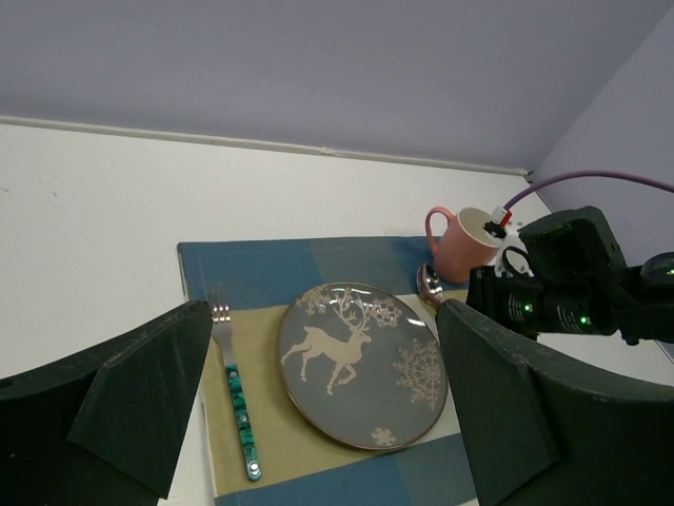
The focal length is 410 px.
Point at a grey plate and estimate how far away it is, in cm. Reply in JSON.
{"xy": [365, 380], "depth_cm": 47.8}
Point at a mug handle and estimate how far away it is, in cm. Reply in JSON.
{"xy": [440, 210], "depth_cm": 61.2}
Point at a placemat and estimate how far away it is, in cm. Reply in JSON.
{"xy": [308, 468], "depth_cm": 39.9}
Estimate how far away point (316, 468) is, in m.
0.401
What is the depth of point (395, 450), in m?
0.437
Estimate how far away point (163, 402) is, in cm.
11.1
